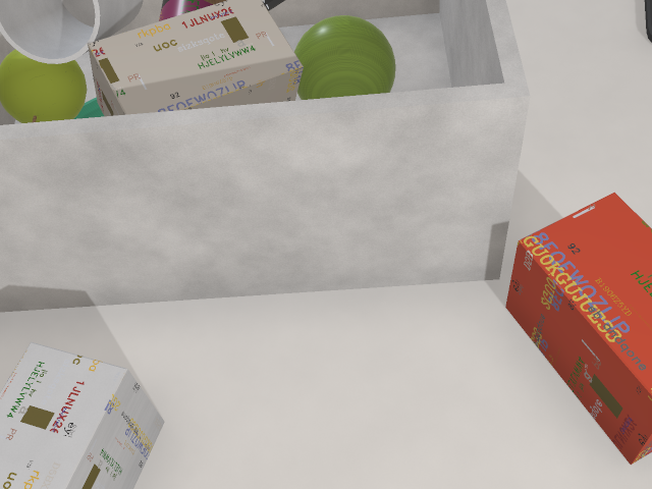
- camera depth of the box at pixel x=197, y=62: 46.6 centimetres
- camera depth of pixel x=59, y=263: 48.9 centimetres
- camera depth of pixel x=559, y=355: 45.4 centimetres
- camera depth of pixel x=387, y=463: 44.7 centimetres
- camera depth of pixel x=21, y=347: 51.9 centimetres
